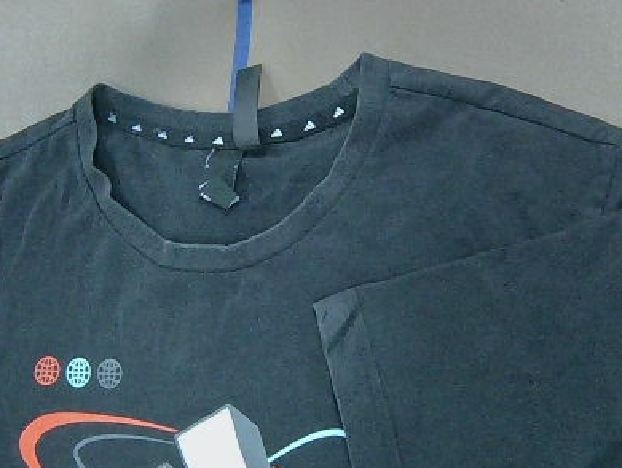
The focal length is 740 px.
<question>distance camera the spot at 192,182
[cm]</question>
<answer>44.7 centimetres.</answer>
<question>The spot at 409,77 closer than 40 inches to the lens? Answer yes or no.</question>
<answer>Yes.</answer>
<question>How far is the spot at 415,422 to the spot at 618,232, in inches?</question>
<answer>5.3 inches.</answer>
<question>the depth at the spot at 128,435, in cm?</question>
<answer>42.7 centimetres.</answer>
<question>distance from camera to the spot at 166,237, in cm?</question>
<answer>44.6 centimetres.</answer>
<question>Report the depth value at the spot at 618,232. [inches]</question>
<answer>13.9 inches.</answer>
